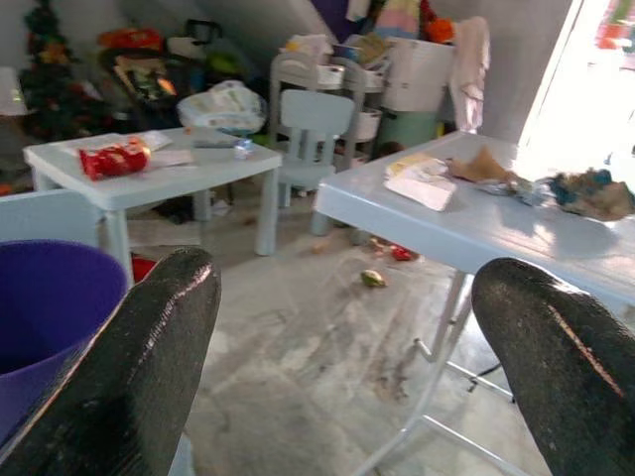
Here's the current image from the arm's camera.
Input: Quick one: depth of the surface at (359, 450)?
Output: Approx. 99.6 centimeters
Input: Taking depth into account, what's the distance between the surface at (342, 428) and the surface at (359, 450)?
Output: Approx. 6.9 centimeters
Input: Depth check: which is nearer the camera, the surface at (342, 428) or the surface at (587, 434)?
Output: The surface at (587, 434)
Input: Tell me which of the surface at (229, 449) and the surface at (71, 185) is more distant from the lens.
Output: The surface at (71, 185)
